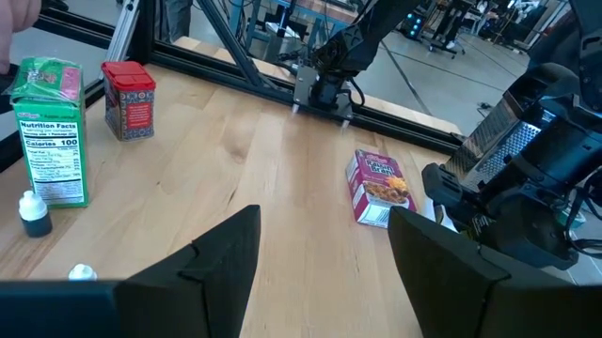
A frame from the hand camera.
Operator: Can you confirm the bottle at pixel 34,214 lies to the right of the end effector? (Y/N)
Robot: N
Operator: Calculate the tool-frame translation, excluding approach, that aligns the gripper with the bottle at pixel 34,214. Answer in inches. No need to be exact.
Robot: left: 9 inches; down: 3 inches
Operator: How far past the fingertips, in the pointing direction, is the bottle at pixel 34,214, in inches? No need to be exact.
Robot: 5 inches
